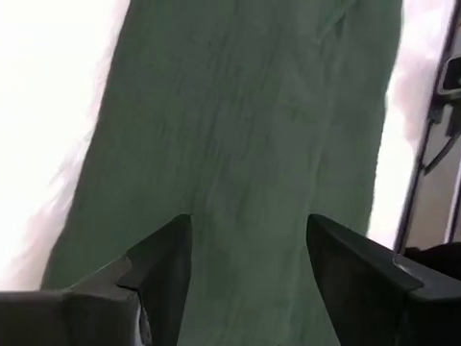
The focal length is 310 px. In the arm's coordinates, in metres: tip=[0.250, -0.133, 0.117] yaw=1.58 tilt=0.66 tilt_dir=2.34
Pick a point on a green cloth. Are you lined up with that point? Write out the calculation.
Green cloth: at (237, 115)
Spot straight below the gripper: (160, 218)
Error right in the picture ≈ 0.054 m
Error up in the picture ≈ 0.071 m
Picture right, in the arm's axes = (cos(yaw), sin(yaw)) = (cos(1.58), sin(1.58)) = (-0.009, 1.000)
Picture up, in the arm's axes = (-sin(yaw), cos(yaw)) = (-1.000, -0.009)
Move = error right · picture right + error up · picture up = 0.054 · (-0.009, 1.000) + 0.071 · (-1.000, -0.009) = (-0.071, 0.053) m
Target = tip + move = (0.250, -0.133) + (-0.071, 0.053) = (0.179, -0.080) m
Length of the move = √((-0.071)² + 0.053²) = 0.089 m
Lined up (within 0.02 m)? 0.089 ≥ 0.02, so no
